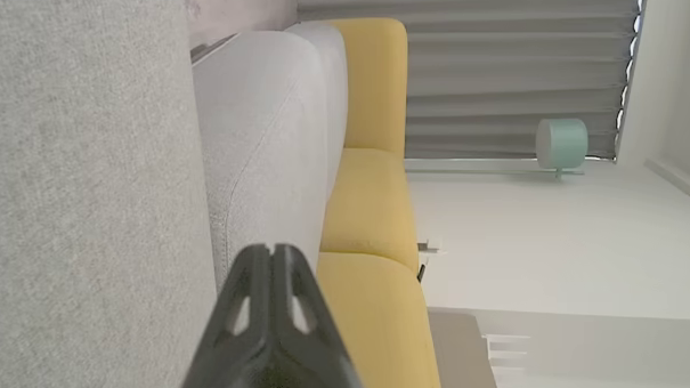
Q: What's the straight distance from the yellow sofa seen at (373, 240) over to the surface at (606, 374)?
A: roughly 103.1 cm
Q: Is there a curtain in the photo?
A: Yes, there is.
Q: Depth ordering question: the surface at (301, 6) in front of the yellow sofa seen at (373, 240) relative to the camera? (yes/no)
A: no
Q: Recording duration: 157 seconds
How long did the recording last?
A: The recording lasted 157 seconds.
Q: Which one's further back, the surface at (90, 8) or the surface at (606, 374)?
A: It's the surface at (606, 374).
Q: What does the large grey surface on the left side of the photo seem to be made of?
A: Woven fabric
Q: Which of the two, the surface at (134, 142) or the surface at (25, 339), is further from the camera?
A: The surface at (134, 142) is further.
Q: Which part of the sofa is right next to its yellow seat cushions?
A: The light grey backrest is next to the yellow seat cushions.
